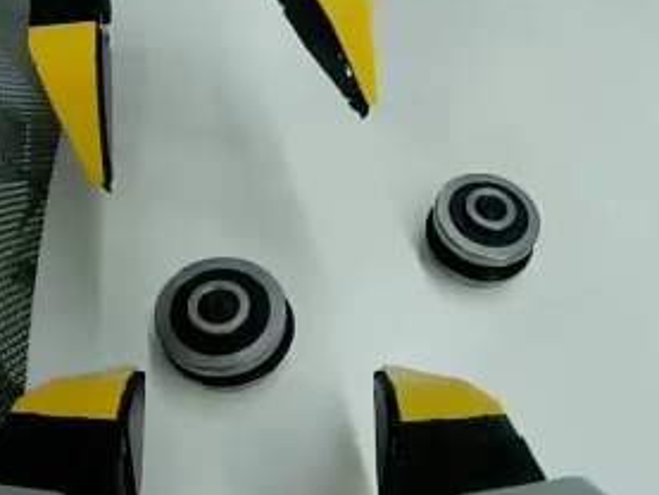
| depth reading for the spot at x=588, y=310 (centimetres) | 17.5 |
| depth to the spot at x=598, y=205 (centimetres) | 20.7 |
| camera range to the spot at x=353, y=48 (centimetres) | 14.1 |
